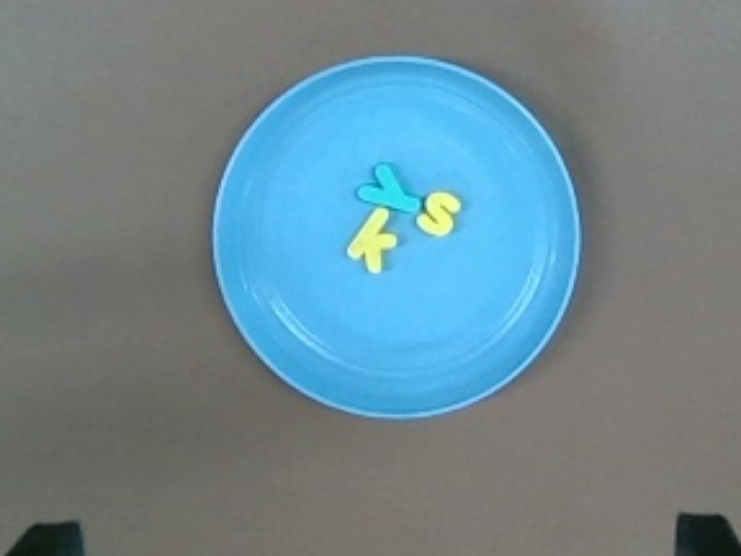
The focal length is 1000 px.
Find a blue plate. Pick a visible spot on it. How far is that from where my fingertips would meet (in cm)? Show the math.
Where the fingertips would meet: pixel (385, 537), depth ≈ 16.4 cm
Blue plate: pixel (425, 335), depth ≈ 56.0 cm
Forward = object depth - fingertip depth = 56.0 - 16.4 = 39.6 cm
Right of the fingertips ≈ -0.2 cm
Down from the fingertips ≈ 3.6 cm
Total distance = sqrt(forward^2 + right^2 + down^2) = sqrt(39.6^2 + (-0.2)^2 + 3.6^2) = 39.8 cm
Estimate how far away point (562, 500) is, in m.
0.575
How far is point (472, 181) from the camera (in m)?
0.551
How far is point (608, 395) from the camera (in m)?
0.569
